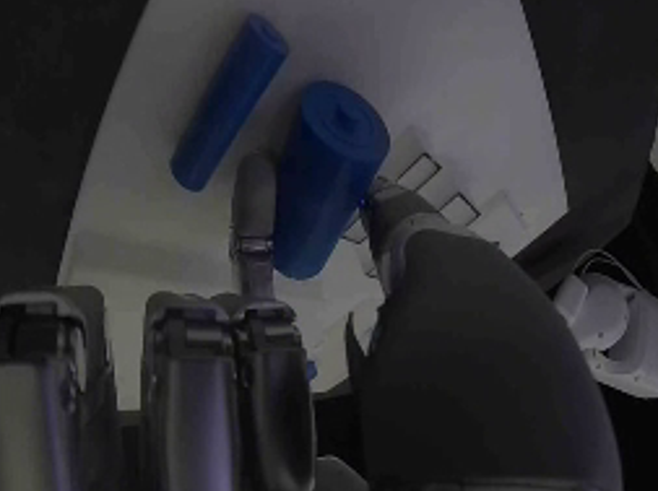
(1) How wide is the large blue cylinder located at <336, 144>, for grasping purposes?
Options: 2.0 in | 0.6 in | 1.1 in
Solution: 1.1 in
